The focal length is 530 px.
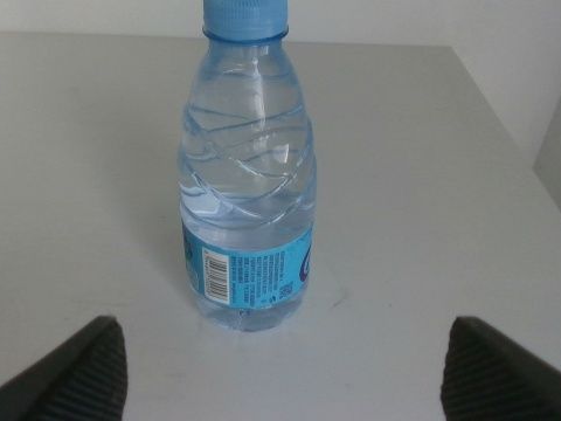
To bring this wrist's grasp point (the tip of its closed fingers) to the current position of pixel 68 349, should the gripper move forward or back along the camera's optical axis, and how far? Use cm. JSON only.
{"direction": "back", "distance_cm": 2.3}

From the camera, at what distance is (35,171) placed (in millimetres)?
382

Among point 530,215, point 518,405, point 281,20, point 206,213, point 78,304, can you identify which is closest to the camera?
point 518,405

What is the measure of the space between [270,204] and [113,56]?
15.50 inches

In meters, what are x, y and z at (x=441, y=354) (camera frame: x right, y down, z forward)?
(0.084, 0.075, 0.281)

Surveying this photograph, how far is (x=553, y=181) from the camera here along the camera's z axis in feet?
2.20

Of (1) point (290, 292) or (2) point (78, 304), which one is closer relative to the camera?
(1) point (290, 292)

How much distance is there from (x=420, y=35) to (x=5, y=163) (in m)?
0.46

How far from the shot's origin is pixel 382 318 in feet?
0.97

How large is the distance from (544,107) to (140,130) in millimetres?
502

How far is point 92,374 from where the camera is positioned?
0.10 m

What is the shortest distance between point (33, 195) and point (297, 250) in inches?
8.23

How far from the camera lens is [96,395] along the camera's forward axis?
9.8 centimetres

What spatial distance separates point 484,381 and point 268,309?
0.17 meters

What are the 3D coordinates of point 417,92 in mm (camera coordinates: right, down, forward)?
(133, -114, 519)

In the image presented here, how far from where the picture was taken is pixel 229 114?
209mm

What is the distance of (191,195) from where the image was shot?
0.23 m

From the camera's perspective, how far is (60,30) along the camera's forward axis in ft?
1.94

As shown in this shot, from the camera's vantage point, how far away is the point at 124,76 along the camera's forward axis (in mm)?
512

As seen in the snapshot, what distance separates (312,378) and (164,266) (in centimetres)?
11.3

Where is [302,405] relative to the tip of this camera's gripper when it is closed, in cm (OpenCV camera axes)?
(0.8, 6.1, 13.3)

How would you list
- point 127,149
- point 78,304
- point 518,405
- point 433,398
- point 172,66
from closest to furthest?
point 518,405, point 433,398, point 78,304, point 127,149, point 172,66

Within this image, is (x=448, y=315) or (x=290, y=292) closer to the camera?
(x=290, y=292)

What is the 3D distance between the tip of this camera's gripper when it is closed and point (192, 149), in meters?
0.13

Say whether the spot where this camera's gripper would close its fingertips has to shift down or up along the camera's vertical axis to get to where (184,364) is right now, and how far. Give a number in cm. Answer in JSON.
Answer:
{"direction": "down", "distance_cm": 4.6}

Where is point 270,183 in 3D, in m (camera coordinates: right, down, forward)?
(-0.004, -0.012, 0.223)

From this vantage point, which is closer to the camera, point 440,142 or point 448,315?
point 448,315
